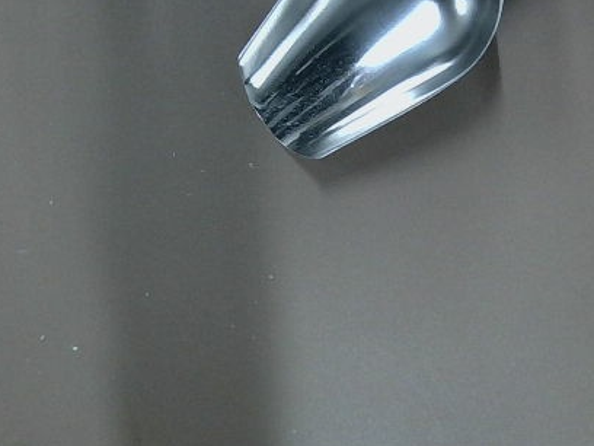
the spot at pixel (x=533, y=73) depth value:
0.354m.
depth to the metal scoop located at (x=377, y=18):
0.333m.
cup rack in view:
0.
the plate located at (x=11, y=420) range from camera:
No plate visible.
